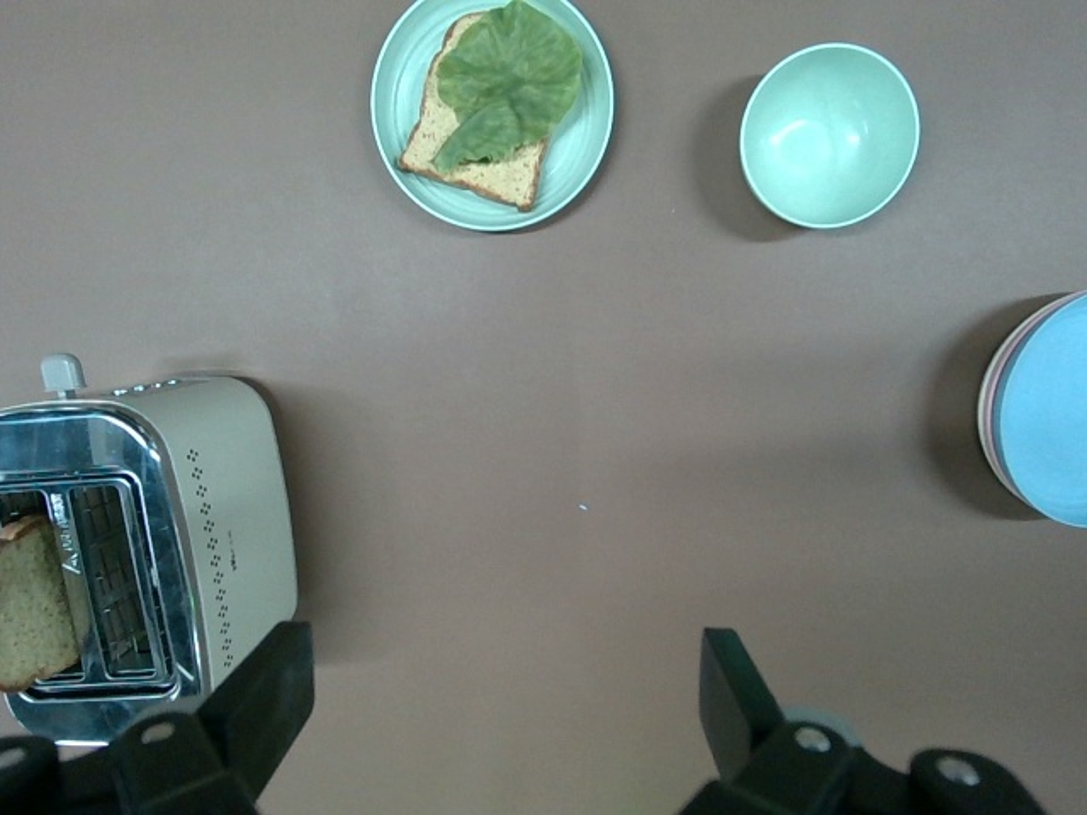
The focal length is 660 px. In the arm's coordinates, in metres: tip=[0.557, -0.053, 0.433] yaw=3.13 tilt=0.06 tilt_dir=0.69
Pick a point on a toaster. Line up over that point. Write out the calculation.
Toaster: at (146, 552)
Going straight down, the gripper lands at: (558, 424)
Offset right in the picture ≈ -0.277 m
Offset up in the picture ≈ -0.062 m
Picture right, in the arm's axes = (cos(yaw), sin(yaw)) = (cos(3.13), sin(3.13)) = (-1.000, 0.012)
Picture up, in the arm's axes = (-sin(yaw), cos(yaw)) = (-0.012, -1.000)
Move = offset right × picture right + offset up × picture up = -0.277 × (-1.000, 0.012) + (-0.062) × (-0.012, -1.000) = (0.278, 0.059) m
Goal = tip + move = (0.557, -0.053) + (0.278, 0.059) = (0.835, 0.006) m
Distance to move = √(0.278² + 0.059²) = 0.284 m
Lined up to begin with (within 0.02 m)? 0.284 ≥ 0.02, so no
